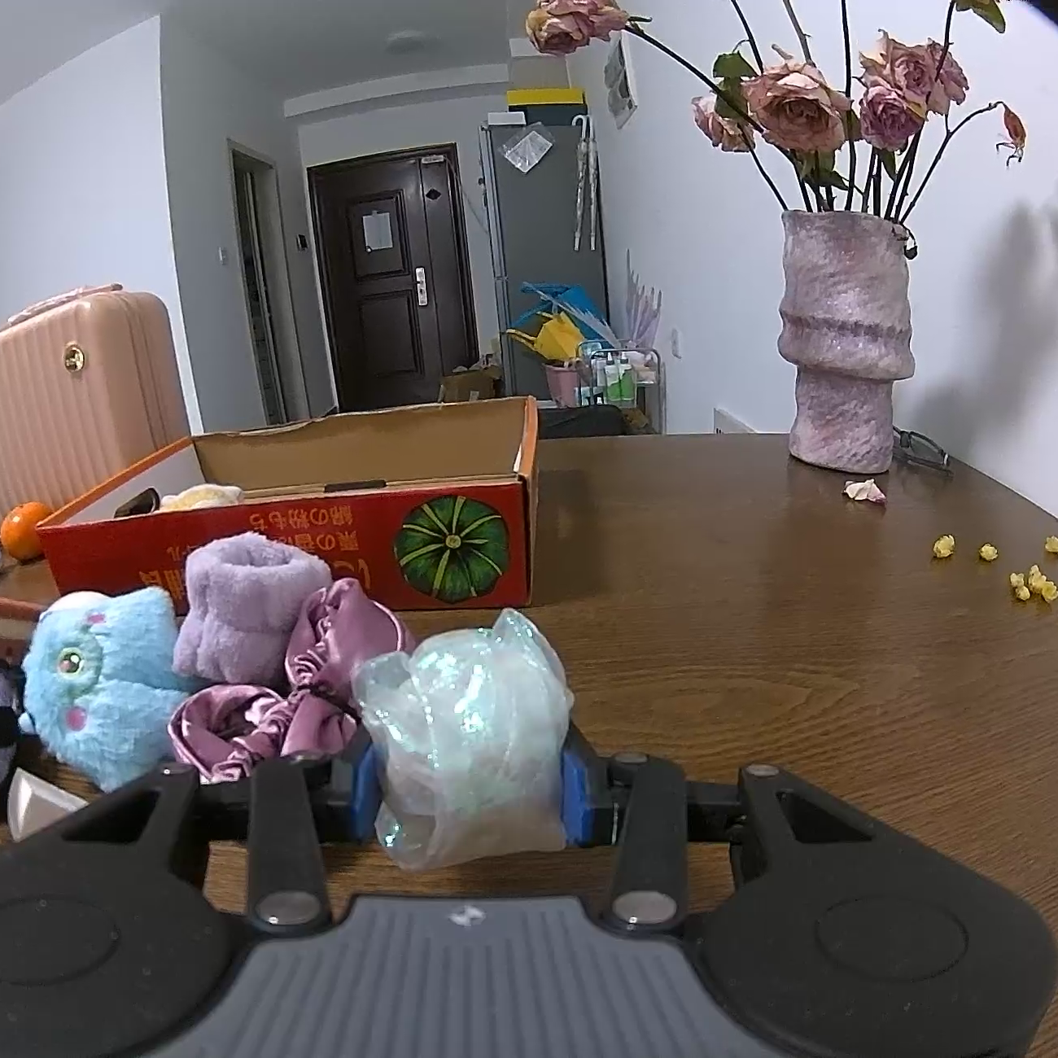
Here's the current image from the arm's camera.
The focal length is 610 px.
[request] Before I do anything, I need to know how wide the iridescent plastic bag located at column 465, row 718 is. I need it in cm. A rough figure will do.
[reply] Roughly 4 centimeters.
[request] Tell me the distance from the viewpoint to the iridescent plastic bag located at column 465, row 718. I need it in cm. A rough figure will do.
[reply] Roughly 12 centimeters.
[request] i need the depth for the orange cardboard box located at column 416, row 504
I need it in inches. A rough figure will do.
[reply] Roughly 12 inches.
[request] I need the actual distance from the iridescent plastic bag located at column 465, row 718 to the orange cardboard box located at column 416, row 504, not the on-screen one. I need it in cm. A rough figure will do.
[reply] Roughly 19 centimeters.
